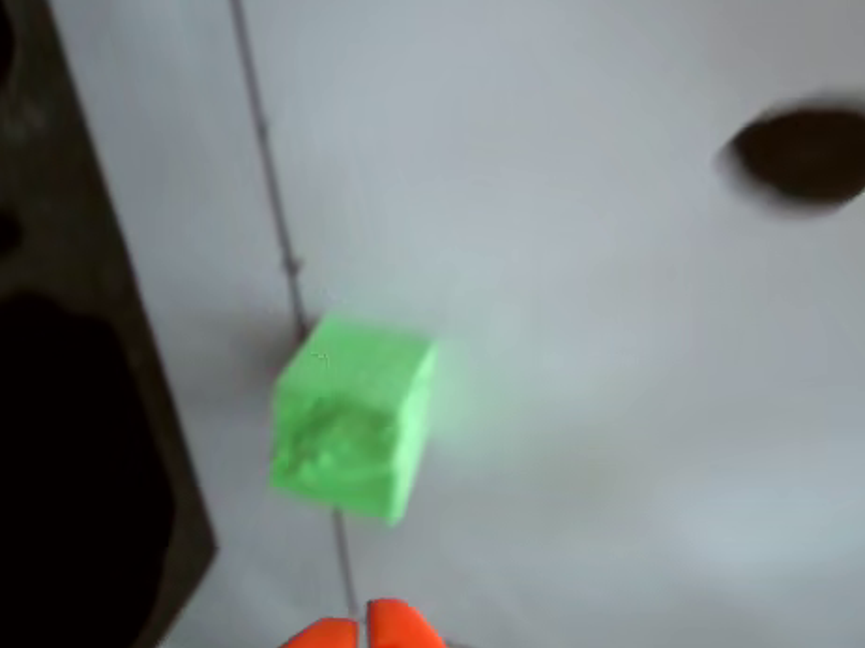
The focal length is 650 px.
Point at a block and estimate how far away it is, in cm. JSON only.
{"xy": [349, 414], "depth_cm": 12.7}
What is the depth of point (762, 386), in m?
0.12
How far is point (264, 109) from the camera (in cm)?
13.1
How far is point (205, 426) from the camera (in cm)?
18.3
